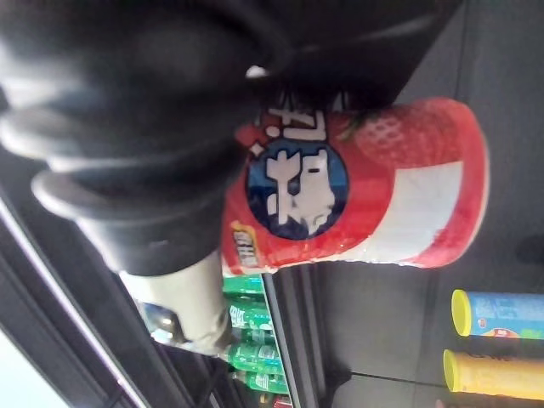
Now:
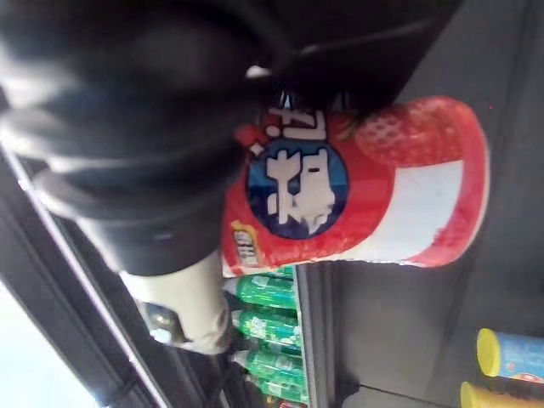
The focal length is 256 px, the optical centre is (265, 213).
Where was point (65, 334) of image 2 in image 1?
[42, 349]
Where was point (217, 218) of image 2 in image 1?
on the gripper
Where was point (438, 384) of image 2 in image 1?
[428, 363]
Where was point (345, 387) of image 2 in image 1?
[336, 376]
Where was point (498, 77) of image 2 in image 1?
[440, 46]
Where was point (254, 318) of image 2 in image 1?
[234, 311]
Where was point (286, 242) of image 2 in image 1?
moved
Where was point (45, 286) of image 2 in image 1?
[18, 299]
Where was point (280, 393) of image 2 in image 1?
[267, 387]
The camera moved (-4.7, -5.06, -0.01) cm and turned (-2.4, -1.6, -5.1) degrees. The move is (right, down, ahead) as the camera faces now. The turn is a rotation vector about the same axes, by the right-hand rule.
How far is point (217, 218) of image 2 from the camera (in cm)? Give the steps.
In image 1: it moves with the camera, so can't triangulate
Estimated depth ≈ 7.0 cm
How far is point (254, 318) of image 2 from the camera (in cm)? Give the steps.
In image 1: (234, 311)
Lens distortion: small
Without the rotation = (234, 311) rotated by (2.4, 1.6, 5.1) degrees = (234, 296)
Shift in y = 296 − 318 = -22 px
Pixels from centre = 296 − 213 = 83 px
Depth = (focal length × move down − pixels from centre × move ahead) / shift = (256 × (-5.06) − 83 × (-0.01)) / (-22) = (-1295.36 − (-0.83)) / (-22) = -1294.53 / (-22) = 58.8 cm
